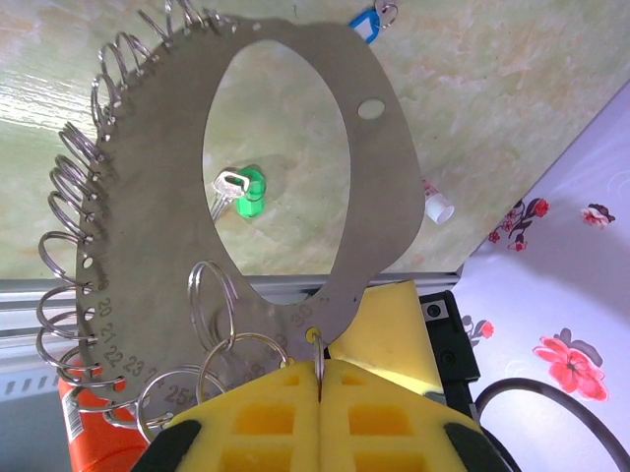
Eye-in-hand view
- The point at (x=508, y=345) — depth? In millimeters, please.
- 705 mm or so.
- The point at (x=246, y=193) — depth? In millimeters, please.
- 300 mm or so.
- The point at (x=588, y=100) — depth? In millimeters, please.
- 537 mm or so.
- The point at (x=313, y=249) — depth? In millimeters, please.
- 417 mm or so.
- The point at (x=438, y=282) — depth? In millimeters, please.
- 712 mm or so.
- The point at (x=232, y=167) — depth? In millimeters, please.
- 287 mm or so.
